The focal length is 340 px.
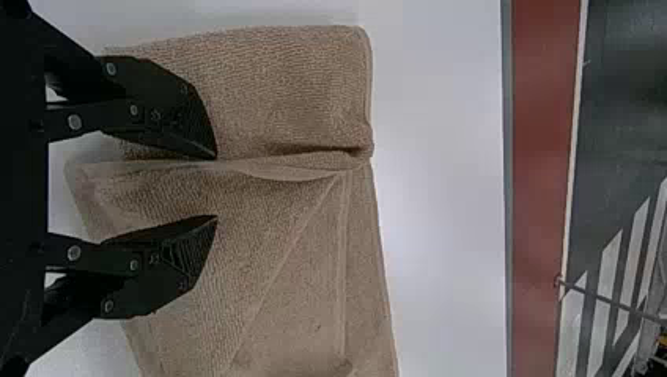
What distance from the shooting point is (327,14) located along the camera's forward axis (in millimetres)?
251

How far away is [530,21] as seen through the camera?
1.89 metres

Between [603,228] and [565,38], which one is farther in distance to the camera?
[603,228]

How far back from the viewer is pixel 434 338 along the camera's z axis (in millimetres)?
435

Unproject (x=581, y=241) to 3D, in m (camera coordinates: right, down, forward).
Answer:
(2.270, 0.496, 3.093)

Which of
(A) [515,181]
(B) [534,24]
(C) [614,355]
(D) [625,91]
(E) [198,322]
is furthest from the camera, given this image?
(C) [614,355]

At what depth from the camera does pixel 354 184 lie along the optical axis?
0.945 feet

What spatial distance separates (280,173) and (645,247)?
6155 mm

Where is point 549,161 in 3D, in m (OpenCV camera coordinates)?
(1.522, -0.184, 2.381)

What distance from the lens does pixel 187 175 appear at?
0.642 feet

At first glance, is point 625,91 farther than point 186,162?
Yes

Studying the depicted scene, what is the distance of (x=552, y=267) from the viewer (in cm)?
283.9

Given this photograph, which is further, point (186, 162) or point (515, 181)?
point (515, 181)

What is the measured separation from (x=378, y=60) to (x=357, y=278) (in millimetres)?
196

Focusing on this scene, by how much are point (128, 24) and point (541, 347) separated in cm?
384.9

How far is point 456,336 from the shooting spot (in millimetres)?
468

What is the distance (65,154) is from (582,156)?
3313mm

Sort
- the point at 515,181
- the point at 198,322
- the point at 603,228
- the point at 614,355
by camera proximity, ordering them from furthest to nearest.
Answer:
the point at 614,355 > the point at 603,228 > the point at 515,181 > the point at 198,322

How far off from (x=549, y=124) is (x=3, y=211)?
106.41 inches

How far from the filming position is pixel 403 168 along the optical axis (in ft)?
1.09

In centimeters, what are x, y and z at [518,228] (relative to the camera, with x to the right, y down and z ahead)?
(125.5, 28.2, 230.3)

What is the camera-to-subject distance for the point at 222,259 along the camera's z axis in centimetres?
22.0

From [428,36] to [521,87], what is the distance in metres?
1.98
